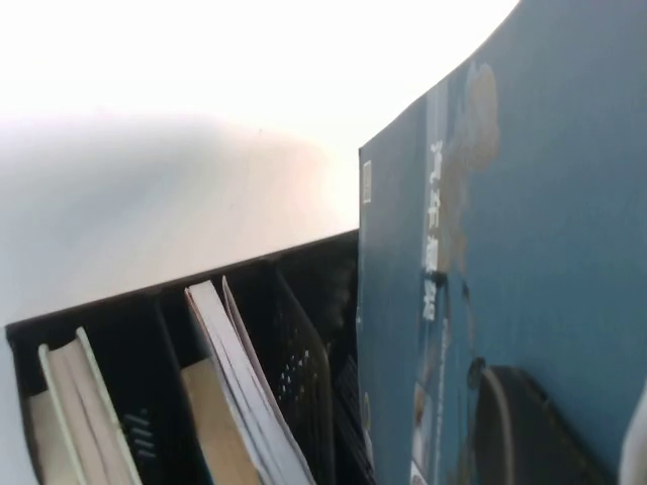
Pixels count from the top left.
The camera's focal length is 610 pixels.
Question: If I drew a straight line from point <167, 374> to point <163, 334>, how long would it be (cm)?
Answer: Approximately 2.5 cm.

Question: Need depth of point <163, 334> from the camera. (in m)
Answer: The depth is 0.359 m.

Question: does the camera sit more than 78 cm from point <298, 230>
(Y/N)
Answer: N

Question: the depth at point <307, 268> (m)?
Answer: 0.430 m from the camera.

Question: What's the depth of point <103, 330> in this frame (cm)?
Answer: Roughly 37.7 cm from the viewpoint.

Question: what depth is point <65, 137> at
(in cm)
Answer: I'd say 32.8 cm.

